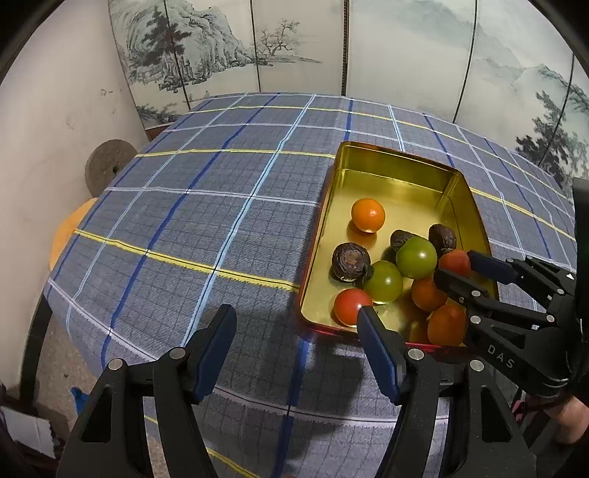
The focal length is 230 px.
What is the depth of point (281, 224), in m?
0.250
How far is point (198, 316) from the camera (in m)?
0.192
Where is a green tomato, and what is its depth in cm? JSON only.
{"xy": [416, 259], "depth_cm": 16.1}
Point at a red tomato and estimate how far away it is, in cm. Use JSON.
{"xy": [348, 302], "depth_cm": 16.8}
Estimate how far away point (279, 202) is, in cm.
27.0
